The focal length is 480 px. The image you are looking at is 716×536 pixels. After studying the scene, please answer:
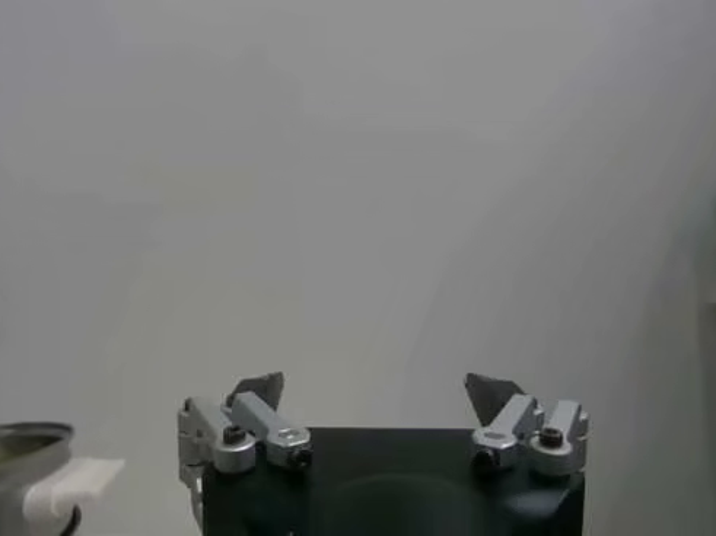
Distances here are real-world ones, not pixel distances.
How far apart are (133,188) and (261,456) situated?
586 mm

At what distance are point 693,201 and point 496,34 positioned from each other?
0.33m

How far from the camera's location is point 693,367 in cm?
57.7

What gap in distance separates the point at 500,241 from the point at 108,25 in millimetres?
611

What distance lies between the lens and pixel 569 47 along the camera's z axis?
0.62 m

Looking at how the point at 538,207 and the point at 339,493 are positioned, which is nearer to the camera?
the point at 339,493

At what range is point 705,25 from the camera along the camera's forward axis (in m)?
0.61

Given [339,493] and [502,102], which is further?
[502,102]

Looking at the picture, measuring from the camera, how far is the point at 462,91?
2.028ft

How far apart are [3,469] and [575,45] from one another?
72.7 cm

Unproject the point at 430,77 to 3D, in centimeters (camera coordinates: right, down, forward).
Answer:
(9.5, -24.7, 62.2)

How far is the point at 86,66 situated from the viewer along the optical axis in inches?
25.85

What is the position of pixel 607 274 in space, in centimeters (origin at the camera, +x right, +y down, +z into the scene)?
(30.9, 0.8, 59.2)

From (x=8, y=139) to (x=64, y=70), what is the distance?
0.12 m

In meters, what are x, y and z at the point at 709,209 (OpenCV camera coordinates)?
(0.435, -0.073, 0.590)

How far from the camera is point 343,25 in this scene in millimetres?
635

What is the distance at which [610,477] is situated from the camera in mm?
572

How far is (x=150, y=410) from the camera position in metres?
0.61

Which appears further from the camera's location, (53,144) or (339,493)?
(53,144)

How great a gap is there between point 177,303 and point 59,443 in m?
0.29

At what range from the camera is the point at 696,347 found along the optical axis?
57.9 cm
